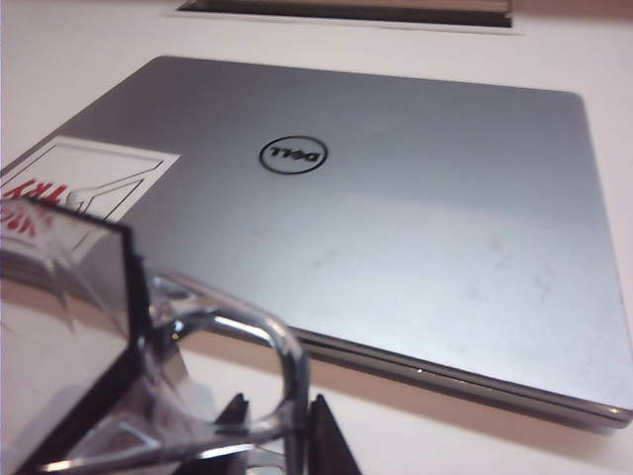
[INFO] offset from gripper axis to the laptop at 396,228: 4.1 cm right; 2.6 cm down.
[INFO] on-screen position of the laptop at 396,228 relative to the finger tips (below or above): Above.
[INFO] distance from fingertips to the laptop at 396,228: 13.1 cm.
